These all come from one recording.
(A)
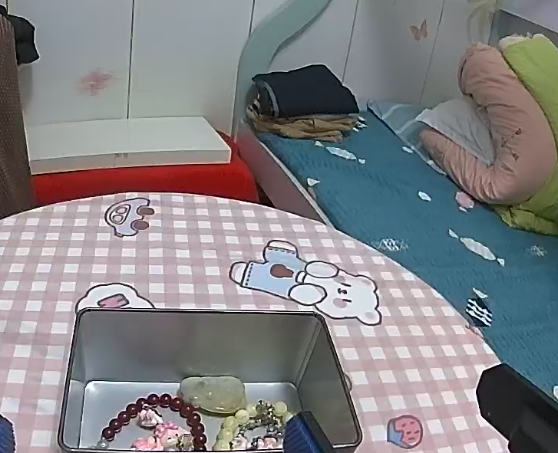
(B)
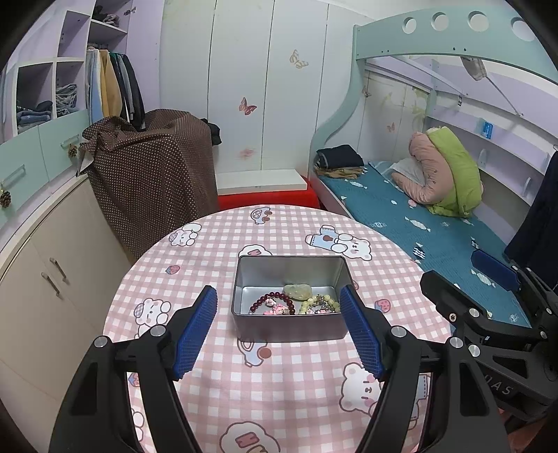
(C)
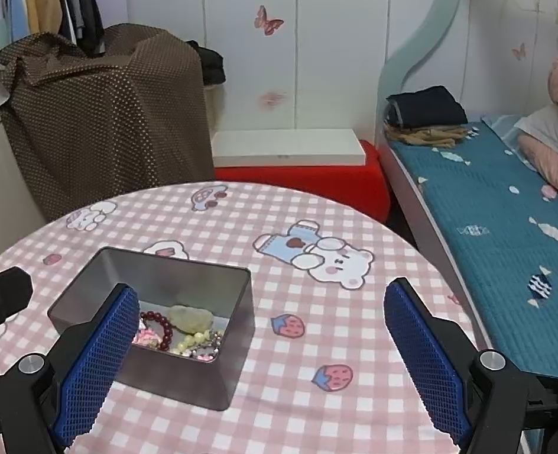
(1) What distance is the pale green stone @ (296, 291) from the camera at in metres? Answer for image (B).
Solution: about 0.31 m
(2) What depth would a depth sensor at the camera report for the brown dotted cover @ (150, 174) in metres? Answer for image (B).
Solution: about 0.73 m
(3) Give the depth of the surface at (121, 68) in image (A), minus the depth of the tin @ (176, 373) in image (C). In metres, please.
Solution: 1.24 m
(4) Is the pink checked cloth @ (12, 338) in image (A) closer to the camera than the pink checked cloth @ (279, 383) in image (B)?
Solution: no
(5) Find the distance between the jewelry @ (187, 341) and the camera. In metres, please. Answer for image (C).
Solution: about 0.30 m
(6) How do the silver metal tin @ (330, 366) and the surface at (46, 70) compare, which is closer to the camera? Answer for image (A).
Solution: the silver metal tin @ (330, 366)
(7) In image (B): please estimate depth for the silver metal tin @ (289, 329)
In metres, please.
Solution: about 0.23 m
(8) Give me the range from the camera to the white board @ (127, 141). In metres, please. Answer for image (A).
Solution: about 1.41 m
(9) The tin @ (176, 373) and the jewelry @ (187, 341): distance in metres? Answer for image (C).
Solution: about 0.07 m
